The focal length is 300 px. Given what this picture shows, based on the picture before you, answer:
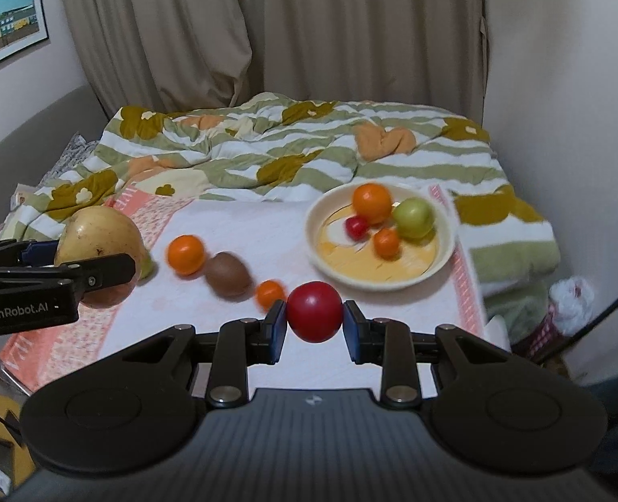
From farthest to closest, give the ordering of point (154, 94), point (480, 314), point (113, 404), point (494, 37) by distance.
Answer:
1. point (154, 94)
2. point (494, 37)
3. point (480, 314)
4. point (113, 404)

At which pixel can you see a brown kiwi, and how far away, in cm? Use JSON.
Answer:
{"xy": [228, 274], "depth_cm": 34.7}

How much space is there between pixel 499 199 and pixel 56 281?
713 millimetres

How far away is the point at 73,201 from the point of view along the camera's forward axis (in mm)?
864

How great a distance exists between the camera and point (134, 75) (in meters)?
1.24

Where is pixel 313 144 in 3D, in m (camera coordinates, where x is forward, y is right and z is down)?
(0.953, 0.014, -0.351)

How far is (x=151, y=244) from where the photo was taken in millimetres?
451

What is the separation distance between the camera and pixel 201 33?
1.05 meters

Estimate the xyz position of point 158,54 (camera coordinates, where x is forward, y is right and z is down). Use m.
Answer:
(1.127, -0.764, -0.976)

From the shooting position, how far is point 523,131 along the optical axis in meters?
0.81

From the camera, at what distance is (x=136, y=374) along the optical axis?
5.9 cm

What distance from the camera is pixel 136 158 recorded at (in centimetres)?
97.3

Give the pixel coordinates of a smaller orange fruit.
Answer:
[269,293]

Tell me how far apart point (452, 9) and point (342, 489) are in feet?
5.05

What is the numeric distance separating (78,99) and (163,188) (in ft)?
3.60

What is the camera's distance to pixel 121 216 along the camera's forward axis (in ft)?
0.57

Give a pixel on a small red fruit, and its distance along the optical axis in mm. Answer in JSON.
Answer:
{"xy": [315, 316], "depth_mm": 131}

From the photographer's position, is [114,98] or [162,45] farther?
[114,98]

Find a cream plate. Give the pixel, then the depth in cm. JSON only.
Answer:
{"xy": [441, 254], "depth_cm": 34.6}

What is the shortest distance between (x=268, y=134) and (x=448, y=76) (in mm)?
926

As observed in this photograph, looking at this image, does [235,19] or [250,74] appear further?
[250,74]
